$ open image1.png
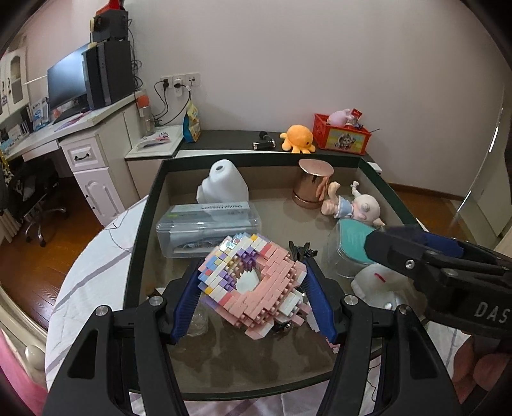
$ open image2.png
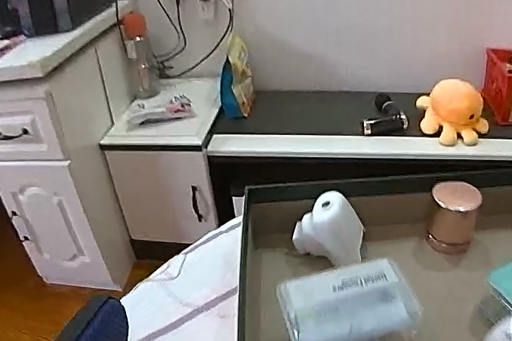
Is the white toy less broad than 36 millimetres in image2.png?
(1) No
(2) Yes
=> (1) No
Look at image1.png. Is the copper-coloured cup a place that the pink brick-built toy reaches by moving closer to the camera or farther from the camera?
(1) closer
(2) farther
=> (2) farther
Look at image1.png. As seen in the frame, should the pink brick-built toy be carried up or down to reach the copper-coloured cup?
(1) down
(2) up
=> (2) up
